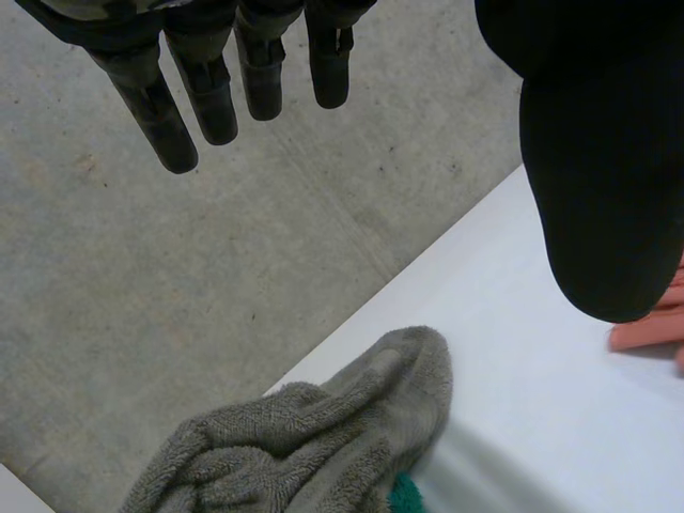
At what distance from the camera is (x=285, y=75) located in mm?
646

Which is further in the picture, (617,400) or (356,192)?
(356,192)

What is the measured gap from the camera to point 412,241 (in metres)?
0.707

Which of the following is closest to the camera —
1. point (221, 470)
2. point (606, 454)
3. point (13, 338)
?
point (606, 454)

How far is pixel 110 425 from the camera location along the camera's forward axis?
580 millimetres

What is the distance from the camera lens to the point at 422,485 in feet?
0.869

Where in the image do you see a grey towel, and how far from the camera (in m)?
(322, 438), 0.290 m

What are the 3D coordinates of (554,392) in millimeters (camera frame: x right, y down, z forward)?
(131, 83, 259)

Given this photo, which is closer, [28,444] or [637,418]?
[637,418]

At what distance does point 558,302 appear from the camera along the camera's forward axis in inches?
13.08

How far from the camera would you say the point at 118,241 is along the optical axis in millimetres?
581

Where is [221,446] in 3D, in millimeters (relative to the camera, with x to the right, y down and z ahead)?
(-82, 125, 280)

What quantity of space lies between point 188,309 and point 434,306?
1.156 ft

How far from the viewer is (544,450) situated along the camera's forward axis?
0.755 ft

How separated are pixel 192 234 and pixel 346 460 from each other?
0.440 m

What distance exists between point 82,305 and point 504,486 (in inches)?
22.20

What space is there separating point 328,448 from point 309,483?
27 mm

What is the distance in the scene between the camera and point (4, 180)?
54.3 centimetres
